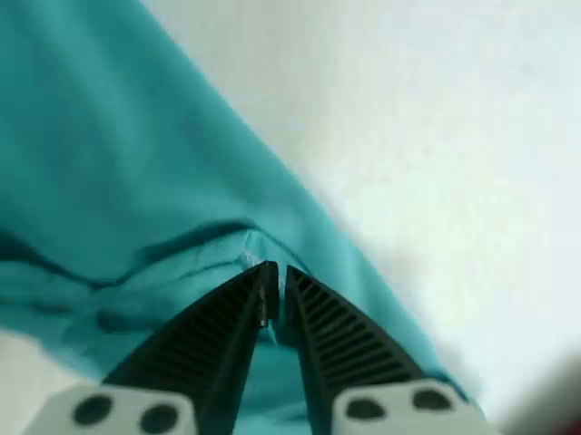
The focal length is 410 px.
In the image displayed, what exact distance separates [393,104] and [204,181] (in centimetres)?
7.5

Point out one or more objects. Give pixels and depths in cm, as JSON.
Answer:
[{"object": "teal shirt", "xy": [110, 163], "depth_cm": 14.2}]

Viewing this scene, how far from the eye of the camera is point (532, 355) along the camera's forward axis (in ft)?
0.61

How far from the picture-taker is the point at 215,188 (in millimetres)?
148

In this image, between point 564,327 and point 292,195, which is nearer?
point 292,195

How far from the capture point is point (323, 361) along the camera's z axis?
0.296 feet

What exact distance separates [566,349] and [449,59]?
141 mm

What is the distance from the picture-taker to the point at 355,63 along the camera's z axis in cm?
14.6

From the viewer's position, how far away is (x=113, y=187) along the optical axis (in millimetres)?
144

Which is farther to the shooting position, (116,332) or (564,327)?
(564,327)

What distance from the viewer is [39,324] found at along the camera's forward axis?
147mm

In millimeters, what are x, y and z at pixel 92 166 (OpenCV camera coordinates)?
(-71, -18, 141)

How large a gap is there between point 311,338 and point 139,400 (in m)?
0.04

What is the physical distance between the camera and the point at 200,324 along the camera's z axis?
10.1cm

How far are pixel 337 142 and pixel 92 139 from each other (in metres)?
0.09

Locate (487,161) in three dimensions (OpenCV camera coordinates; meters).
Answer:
(0.073, -0.022, 0.161)

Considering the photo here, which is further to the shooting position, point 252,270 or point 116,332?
point 116,332

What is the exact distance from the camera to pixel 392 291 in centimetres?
17.0
